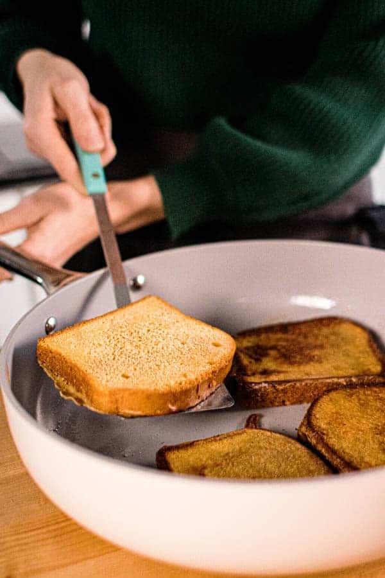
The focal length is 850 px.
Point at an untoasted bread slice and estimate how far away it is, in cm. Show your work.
Position in the image: (137, 359)
Edge pixels: (39, 361), (231, 356)
Size in pixels = √((231 − 39)² + (361 − 356)²) = 192 px
Physical size ≈ 11.2 cm
Distance = focal length × physical size ÷ size in pixels = 850 × 11.2 ÷ 192 = 49.6 cm
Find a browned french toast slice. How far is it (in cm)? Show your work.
Position in the image: (242, 456)
Edge pixels: (156, 455), (327, 466)
Size in pixels = √((327 − 156)² + (466 − 455)²) = 171 px
Physical size ≈ 8.9 cm
Distance = focal length × physical size ÷ size in pixels = 850 × 8.9 ÷ 171 = 44.2 cm
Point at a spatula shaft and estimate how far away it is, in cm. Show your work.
Position in the image: (111, 251)
Edge pixels: (98, 193), (124, 305)
Size in pixels = √((124 − 98)² + (305 − 193)²) = 115 px
Physical size ≈ 7.7 cm
Distance = focal length × physical size ÷ size in pixels = 850 × 7.7 ÷ 115 = 56.9 cm
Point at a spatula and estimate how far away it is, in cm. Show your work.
Position in the image: (114, 255)
Edge pixels: (74, 141), (206, 409)
Size in pixels = √((206 − 74)² + (409 − 141)²) = 299 px
Physical size ≈ 20.3 cm
Distance = focal length × physical size ÷ size in pixels = 850 × 20.3 ÷ 299 = 57.7 cm
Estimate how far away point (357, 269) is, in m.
0.603
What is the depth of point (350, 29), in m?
0.672
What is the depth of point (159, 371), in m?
0.485
